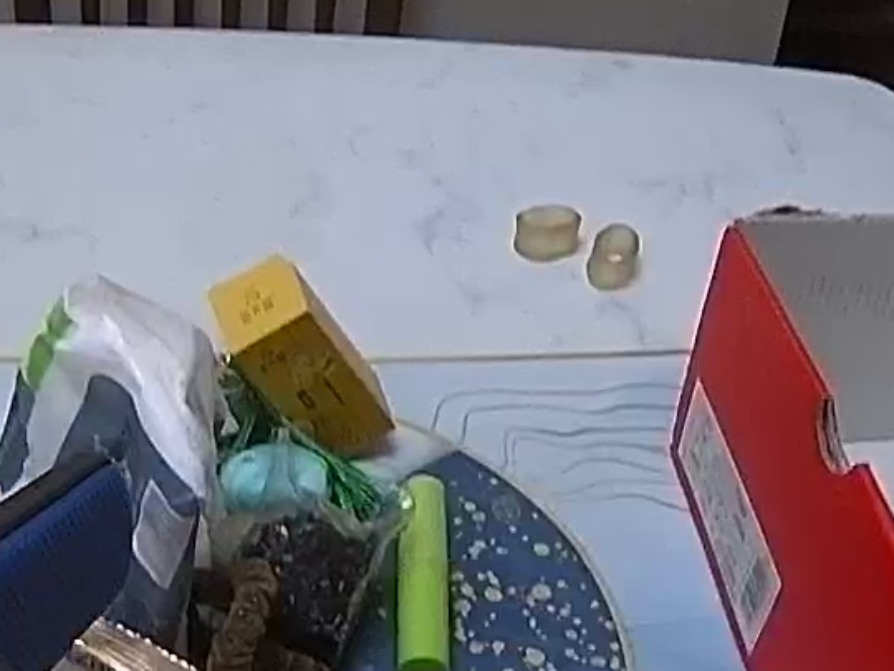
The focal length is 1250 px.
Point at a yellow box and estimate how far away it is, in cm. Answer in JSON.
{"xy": [282, 338], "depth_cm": 41.3}
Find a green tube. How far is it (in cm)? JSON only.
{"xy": [429, 540], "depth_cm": 40.7}
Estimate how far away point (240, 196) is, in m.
0.60
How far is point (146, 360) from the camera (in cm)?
31.8
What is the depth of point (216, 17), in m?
1.38
